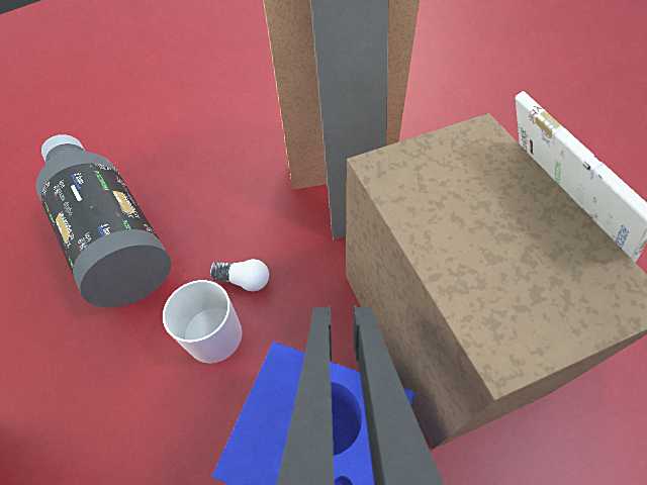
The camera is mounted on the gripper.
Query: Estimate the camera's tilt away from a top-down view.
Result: About 34 degrees
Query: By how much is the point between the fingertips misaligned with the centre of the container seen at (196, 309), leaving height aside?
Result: About 3.6 inches
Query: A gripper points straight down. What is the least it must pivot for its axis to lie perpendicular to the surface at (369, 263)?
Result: About 90 degrees
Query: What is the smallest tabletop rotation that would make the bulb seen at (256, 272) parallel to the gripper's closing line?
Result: About 9 degrees
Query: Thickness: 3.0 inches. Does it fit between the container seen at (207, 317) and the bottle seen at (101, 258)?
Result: No
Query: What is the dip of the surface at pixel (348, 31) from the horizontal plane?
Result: About 75 degrees
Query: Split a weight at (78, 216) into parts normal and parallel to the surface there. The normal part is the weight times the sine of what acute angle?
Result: About 78 degrees
